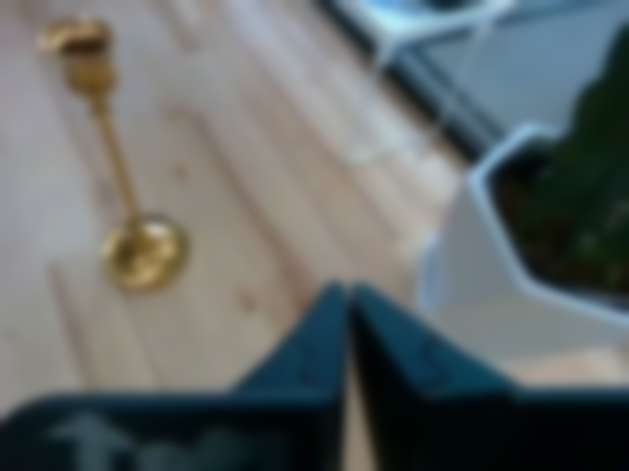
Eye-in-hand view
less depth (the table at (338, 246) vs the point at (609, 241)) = The point at (609, 241).
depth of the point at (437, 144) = 46.2 centimeters.
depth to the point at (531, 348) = 27.4 centimeters.
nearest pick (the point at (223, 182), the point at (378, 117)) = The point at (223, 182).
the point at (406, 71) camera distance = 49.9 centimeters.
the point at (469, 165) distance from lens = 45.2 centimeters.
